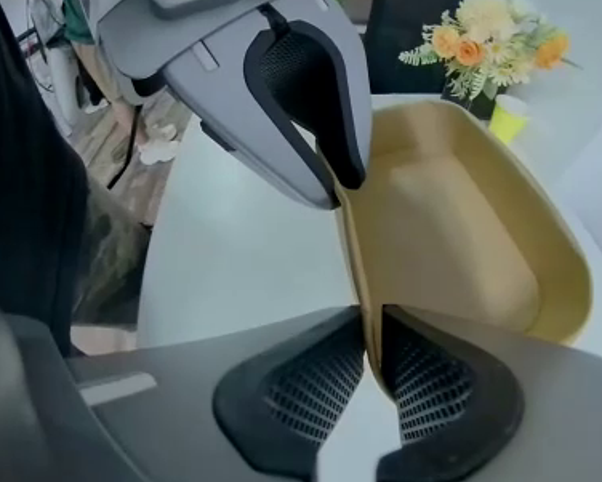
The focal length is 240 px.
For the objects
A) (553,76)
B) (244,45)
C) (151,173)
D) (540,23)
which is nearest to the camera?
(244,45)

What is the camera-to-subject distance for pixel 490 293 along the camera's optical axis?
11.9 centimetres

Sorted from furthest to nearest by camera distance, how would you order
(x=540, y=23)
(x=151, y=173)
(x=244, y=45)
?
(x=151, y=173) > (x=540, y=23) > (x=244, y=45)

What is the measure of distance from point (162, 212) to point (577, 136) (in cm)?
61.4

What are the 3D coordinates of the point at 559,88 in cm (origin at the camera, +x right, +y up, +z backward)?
(39.7, 22.7, -18.3)

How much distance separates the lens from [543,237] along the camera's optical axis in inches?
3.87

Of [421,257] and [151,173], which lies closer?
[421,257]

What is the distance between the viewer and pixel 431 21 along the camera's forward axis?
1.519 ft

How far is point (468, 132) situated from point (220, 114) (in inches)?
6.29

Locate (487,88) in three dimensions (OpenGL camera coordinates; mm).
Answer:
(262, 216, -230)

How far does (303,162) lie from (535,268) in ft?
0.507

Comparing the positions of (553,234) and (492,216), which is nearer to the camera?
(553,234)

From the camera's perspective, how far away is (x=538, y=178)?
26.9 cm

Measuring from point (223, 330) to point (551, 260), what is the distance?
0.894 feet

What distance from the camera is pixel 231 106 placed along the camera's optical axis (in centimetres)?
8.8

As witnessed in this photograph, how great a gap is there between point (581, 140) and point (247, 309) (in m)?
0.508

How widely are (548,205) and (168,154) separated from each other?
1782mm

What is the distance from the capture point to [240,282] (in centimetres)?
25.8

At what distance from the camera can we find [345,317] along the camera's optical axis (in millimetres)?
103

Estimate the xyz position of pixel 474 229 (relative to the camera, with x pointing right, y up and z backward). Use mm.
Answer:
(113, 3, -132)

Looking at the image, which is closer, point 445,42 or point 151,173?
point 445,42

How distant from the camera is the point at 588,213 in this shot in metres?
0.241

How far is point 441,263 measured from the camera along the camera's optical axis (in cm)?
13.6
